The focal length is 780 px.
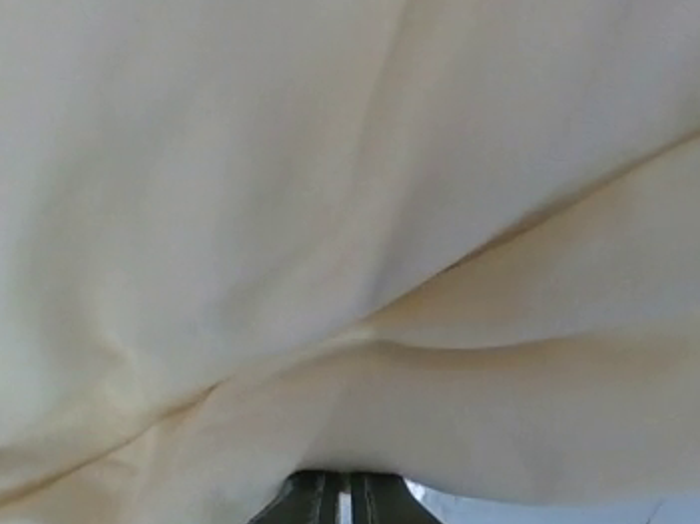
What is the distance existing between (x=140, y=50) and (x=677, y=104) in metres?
0.085

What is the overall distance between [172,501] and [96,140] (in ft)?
0.224

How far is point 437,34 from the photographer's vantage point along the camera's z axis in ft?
0.401

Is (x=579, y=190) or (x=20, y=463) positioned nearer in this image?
(x=579, y=190)

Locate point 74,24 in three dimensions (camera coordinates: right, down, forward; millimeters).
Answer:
(-43, -37, 126)

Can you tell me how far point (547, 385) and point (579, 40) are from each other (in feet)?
0.187

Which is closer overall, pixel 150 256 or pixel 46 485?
pixel 150 256

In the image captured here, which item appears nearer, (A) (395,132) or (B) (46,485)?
(A) (395,132)

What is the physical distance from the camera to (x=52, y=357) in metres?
0.146

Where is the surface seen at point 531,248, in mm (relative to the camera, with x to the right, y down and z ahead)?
(30, -2, 129)

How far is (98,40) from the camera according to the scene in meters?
0.126

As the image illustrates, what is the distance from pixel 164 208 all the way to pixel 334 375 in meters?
0.041

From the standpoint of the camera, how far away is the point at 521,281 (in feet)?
0.418

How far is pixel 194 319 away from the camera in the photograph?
13.8cm

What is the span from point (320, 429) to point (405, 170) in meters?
0.048

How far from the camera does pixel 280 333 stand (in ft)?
0.443

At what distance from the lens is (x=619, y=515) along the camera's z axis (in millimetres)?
149

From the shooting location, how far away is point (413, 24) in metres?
0.123

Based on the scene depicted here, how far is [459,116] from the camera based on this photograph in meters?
0.123

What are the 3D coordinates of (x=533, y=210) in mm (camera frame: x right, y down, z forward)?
(30, -8, 129)

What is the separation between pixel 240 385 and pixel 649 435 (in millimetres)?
75
